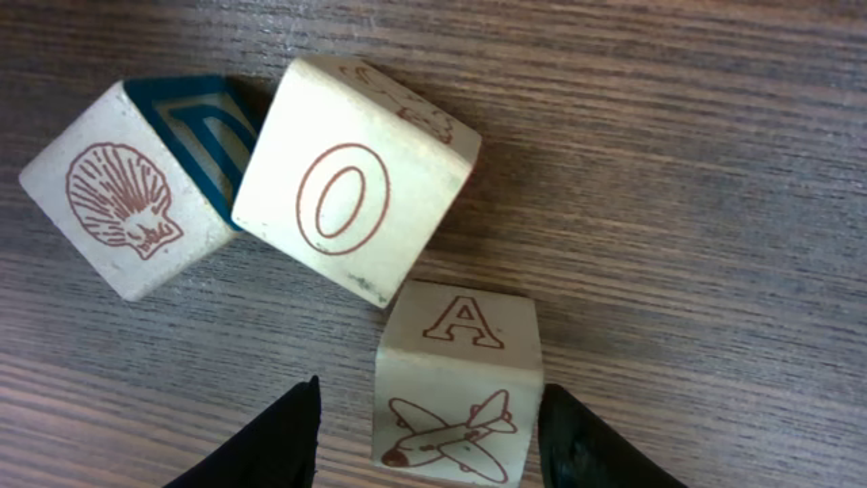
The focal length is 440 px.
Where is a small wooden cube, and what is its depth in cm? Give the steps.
Position in the image: (458, 354)
Opposite edges: (375, 371), (540, 397)
Apparent span = sqrt((540 - 375)^2 + (397 - 371)^2) = 167 px
Real span: about 3.0 cm
Distance = focal length * real span / apparent span = 440 * 3.0 / 167 = 7.9 cm
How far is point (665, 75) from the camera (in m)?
0.08
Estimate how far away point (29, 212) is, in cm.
11.6
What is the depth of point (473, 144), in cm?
7.5
